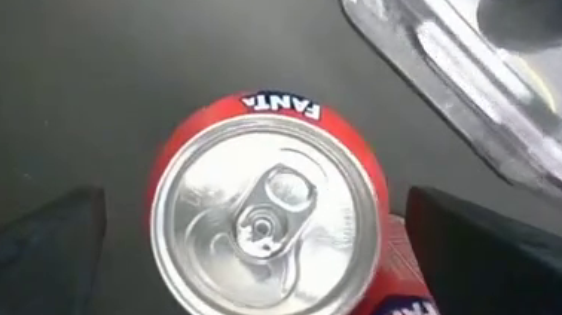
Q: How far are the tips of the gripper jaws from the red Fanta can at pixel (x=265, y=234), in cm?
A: 1.2
